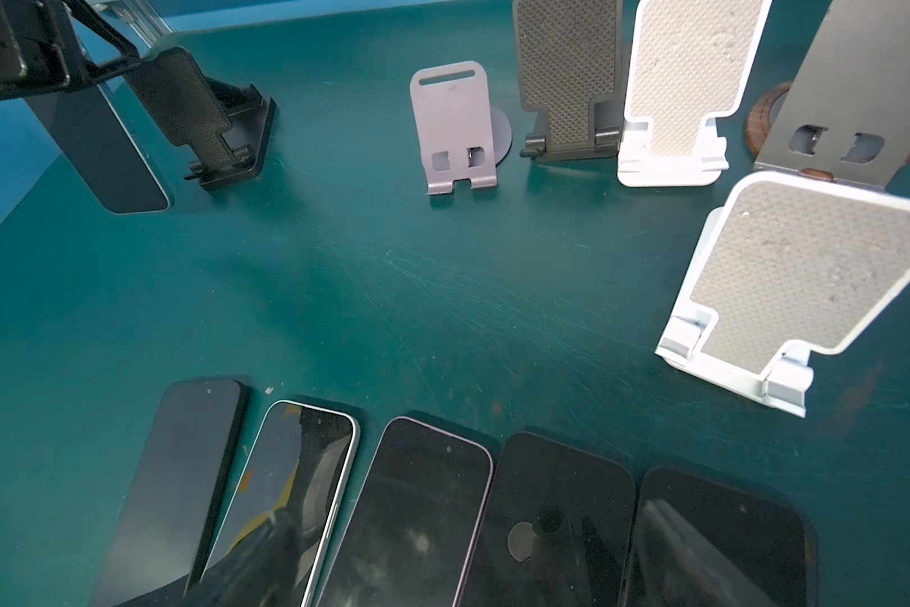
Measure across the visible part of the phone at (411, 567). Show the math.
Actual size: about 7.2 cm
Endpoints: (342, 541), (461, 587)
Apparent size = sqrt((461 - 342)^2 + (587 - 541)^2) = 128 px
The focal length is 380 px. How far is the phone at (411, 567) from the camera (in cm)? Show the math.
Depth = focal length * actual size / apparent size = 380 * 7.2 / 128 = 21.4 cm
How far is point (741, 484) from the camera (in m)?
0.19
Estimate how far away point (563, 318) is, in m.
0.25
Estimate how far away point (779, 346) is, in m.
0.18
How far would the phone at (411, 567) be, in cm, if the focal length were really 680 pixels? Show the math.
Depth = focal length * actual size / apparent size = 680 * 7.2 / 128 = 38.2 cm
